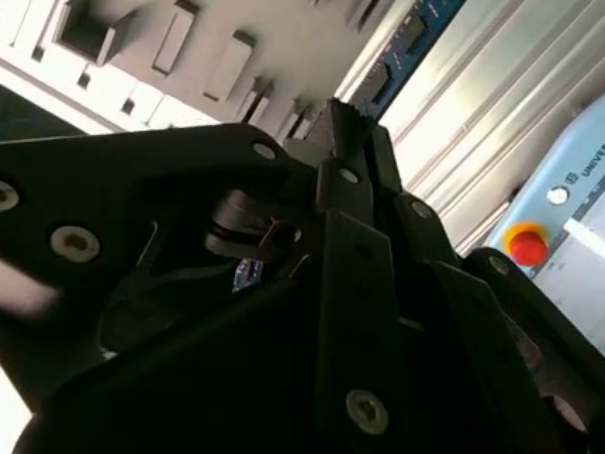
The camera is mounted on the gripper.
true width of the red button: 0.030 m
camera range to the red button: 0.450 m
